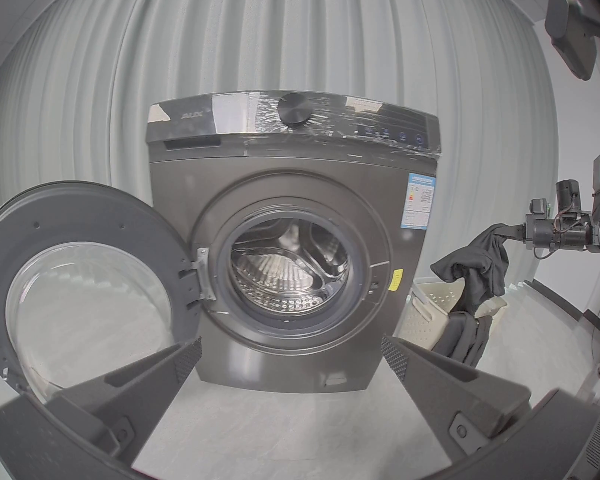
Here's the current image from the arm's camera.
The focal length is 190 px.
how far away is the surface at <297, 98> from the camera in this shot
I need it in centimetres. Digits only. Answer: 28.0
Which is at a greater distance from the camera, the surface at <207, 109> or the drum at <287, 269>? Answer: drum at <287, 269>
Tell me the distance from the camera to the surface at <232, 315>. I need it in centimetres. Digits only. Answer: 44.3
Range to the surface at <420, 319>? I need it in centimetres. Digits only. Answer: 59.5
